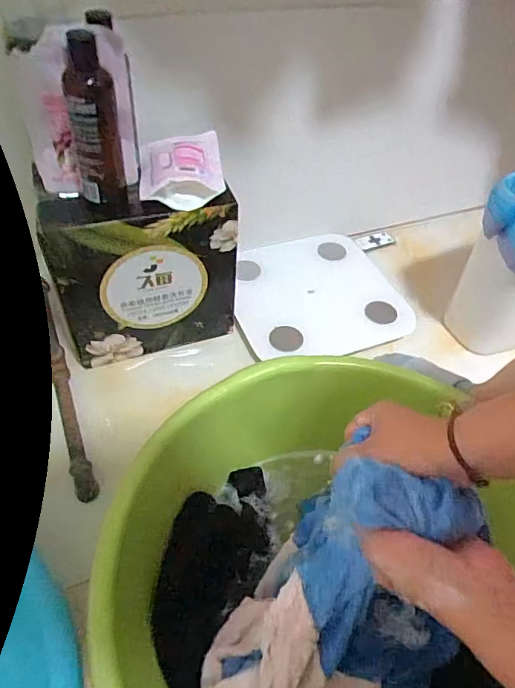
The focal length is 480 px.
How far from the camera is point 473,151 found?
1.189m

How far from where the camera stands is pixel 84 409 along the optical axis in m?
0.736

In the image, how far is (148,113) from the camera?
0.854 m

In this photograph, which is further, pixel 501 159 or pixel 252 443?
pixel 501 159

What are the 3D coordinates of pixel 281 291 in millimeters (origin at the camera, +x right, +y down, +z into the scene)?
(43, -94, 855)

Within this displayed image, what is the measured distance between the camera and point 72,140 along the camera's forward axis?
0.558 metres

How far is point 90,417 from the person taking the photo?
2.433ft

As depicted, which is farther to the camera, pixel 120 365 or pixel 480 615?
pixel 120 365

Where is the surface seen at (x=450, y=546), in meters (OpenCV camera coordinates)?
(0.132, 0.138, 0.326)

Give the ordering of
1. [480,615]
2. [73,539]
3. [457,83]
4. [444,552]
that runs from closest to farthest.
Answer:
[480,615]
[444,552]
[73,539]
[457,83]

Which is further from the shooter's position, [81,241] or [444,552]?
[81,241]

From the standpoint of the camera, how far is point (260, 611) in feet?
1.478

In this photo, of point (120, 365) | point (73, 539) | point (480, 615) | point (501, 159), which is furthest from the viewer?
point (501, 159)

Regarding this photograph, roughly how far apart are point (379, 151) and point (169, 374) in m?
0.711

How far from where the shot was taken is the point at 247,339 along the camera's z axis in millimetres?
787

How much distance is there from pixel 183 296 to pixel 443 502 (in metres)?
0.474

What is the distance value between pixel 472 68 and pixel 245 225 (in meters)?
0.590

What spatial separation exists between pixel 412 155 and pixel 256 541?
3.190 feet

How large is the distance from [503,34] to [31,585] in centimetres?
128.9

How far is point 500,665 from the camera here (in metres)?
0.260

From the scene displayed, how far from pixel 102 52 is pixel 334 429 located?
509mm

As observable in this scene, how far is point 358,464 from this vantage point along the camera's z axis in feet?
1.119

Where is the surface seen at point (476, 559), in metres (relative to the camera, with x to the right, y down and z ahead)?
(0.141, 0.138, 0.307)
